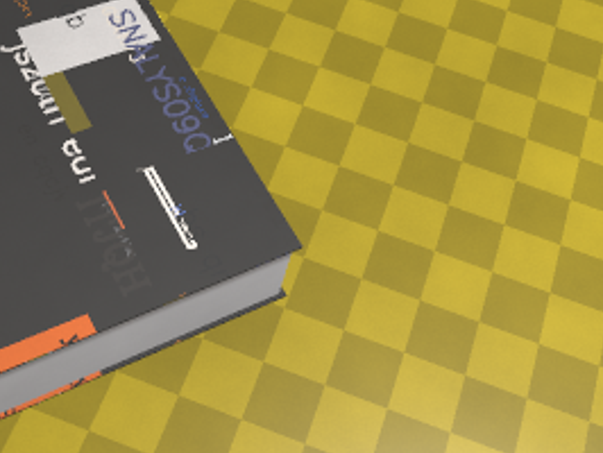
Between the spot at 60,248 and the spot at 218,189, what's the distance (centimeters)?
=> That's roughly 4.8 cm.
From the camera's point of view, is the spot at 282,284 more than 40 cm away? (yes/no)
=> no
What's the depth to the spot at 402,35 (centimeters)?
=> Around 33.0 cm.
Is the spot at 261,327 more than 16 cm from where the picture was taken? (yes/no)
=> yes
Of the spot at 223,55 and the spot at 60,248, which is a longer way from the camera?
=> The spot at 223,55 is the more distant one.
